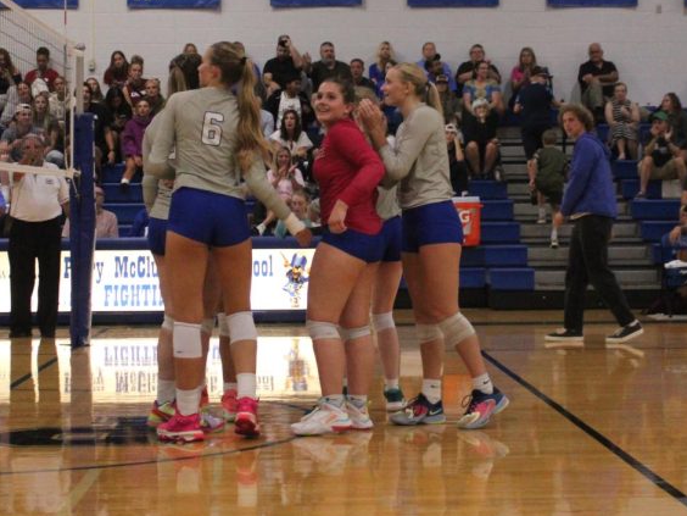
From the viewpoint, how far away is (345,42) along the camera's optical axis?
64.2ft

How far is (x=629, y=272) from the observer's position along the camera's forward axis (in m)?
15.9

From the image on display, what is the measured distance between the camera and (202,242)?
6.16m

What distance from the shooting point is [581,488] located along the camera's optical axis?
5342 mm

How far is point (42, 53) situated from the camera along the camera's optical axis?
17.6 m

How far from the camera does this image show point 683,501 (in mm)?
5075

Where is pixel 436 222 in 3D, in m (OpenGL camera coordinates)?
(0.47, 0.18, -6.55)

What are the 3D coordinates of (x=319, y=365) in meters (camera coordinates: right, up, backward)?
(-0.11, -0.52, -6.44)

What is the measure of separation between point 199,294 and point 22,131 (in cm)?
759

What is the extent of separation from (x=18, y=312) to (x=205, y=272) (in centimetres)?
580

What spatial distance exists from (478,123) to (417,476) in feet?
41.2

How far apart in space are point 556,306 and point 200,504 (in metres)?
10.5

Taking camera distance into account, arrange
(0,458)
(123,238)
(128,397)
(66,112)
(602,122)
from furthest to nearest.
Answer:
(602,122)
(123,238)
(66,112)
(128,397)
(0,458)

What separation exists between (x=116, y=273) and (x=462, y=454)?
805 centimetres

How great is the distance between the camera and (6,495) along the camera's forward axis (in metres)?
5.33

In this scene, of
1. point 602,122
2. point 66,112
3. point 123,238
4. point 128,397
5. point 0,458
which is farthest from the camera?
point 602,122

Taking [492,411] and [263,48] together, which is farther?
[263,48]

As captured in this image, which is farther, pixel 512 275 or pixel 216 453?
pixel 512 275

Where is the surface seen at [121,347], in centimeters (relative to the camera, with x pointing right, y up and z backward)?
(-187, -74, -1116)

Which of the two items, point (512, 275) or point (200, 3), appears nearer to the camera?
point (512, 275)

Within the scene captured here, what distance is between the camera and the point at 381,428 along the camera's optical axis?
6.84 m

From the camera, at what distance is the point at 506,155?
1875cm

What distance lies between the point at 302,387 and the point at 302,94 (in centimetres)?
1035
